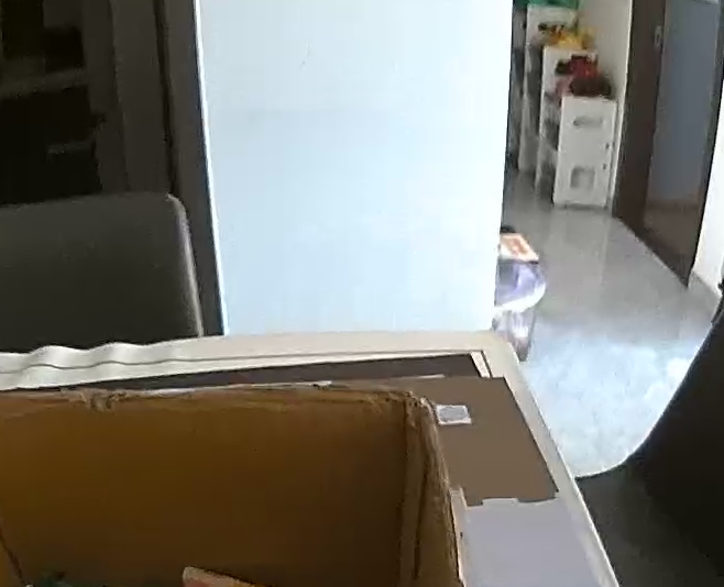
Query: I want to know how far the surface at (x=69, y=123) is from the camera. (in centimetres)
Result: 311.4 cm
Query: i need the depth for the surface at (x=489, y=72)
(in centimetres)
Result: 129.6 cm
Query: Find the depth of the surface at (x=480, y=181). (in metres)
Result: 1.395 m
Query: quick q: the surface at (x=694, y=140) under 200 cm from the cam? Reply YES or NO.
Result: NO
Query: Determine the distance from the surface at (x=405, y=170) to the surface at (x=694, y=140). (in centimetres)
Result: 233.5 cm
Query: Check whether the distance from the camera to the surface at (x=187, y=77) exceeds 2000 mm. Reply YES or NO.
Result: NO
